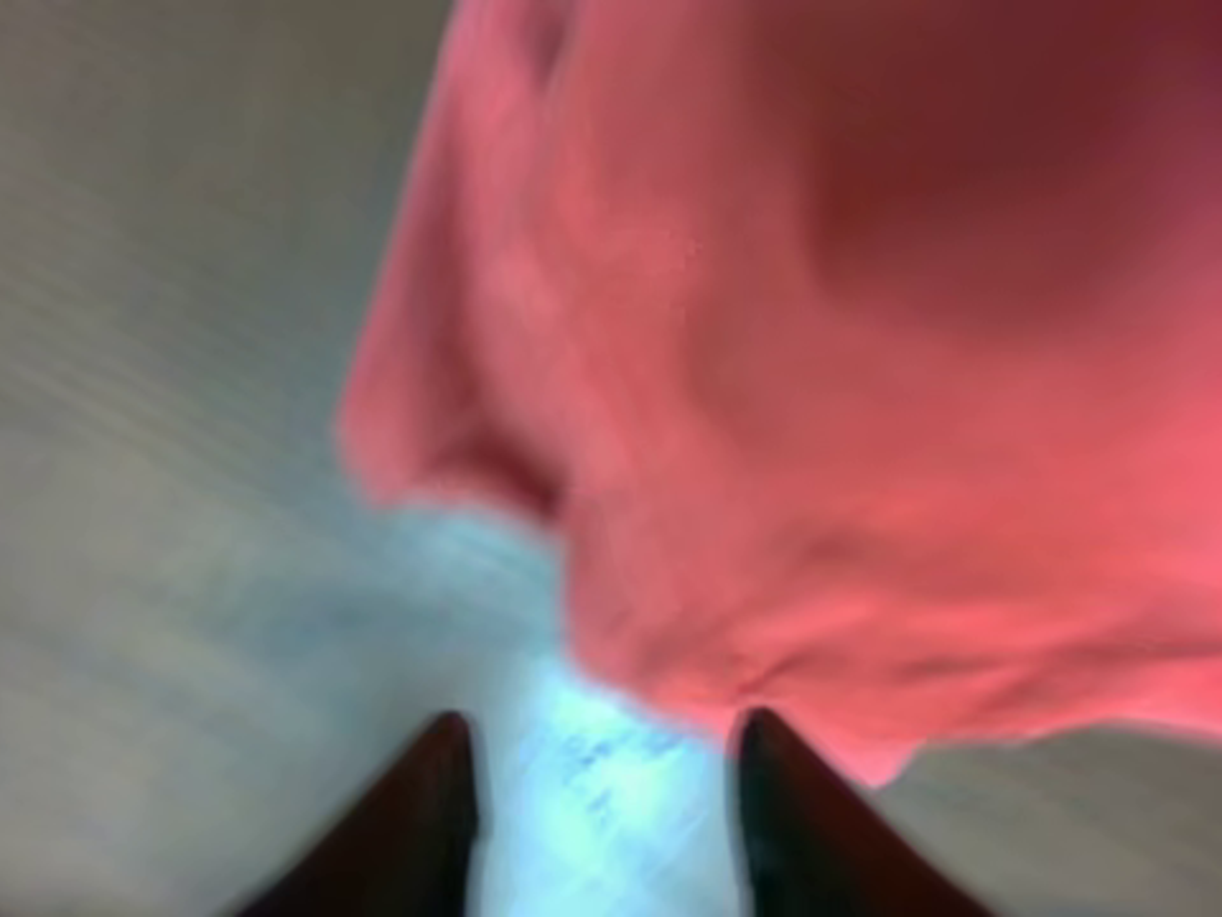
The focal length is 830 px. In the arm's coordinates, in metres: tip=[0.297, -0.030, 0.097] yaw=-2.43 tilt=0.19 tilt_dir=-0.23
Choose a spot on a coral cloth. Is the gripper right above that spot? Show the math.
Coral cloth: pixel (994, 373)
Going straight down, the gripper lands at: (649, 492)
Error right in the image ≈ 0.063 m
Error up in the image ≈ 0.032 m
Image right, in the arm's axes = (cos(yaw), sin(yaw)) = (cos(-2.43), sin(-2.43)) = (-0.757, -0.653)
Image up, in the arm's axes = (-sin(yaw), cos(yaw)) = (0.653, -0.757)
Move = error right * image right + error up * image up = 0.063 * (-0.757, -0.653) + 0.032 * (0.653, -0.757) = (-0.027, -0.065) m
Goal = tip + move = (0.297, -0.030) + (-0.027, -0.065) = (0.270, -0.095) m
Length of the move = sqrt((-0.027)^2 + (-0.065)^2) = 0.070 m
Lined up (within 0.02 m)? 0.070 >= 0.02, so no
